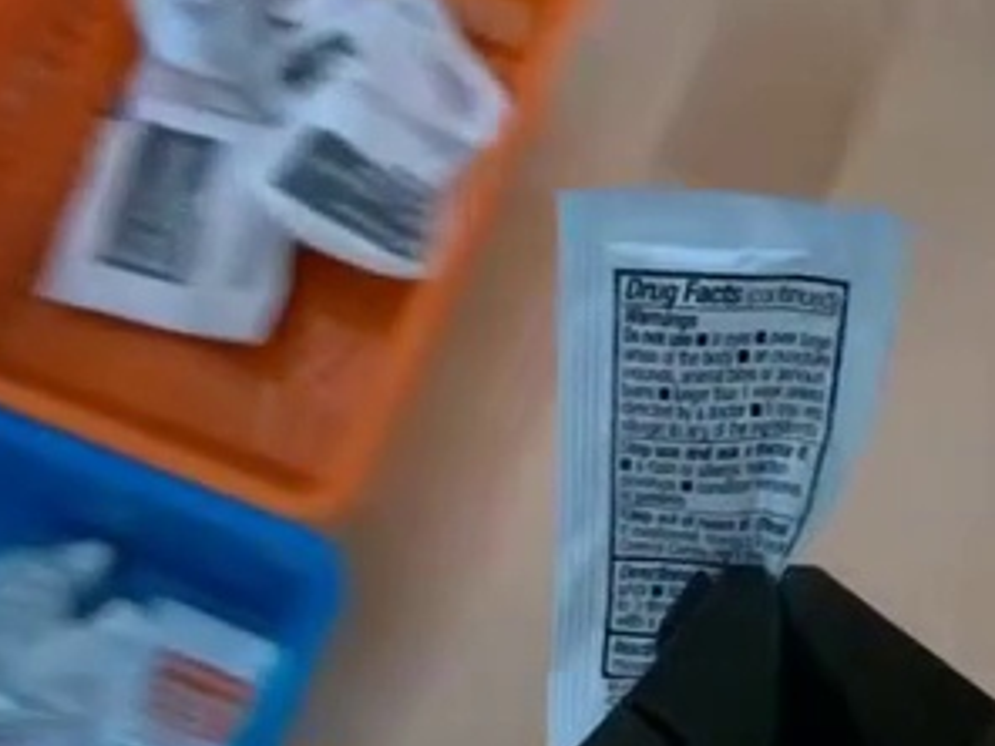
The white packet at (173, 260): how wide? Round it. Probably around 0.06 meters.
How far into the scene is the orange bin at (263, 418), counting from the camera? Round it. Its depth is about 0.25 meters.
What distance is the white packet at (173, 260) from the camera at? Round it. 0.25 meters.
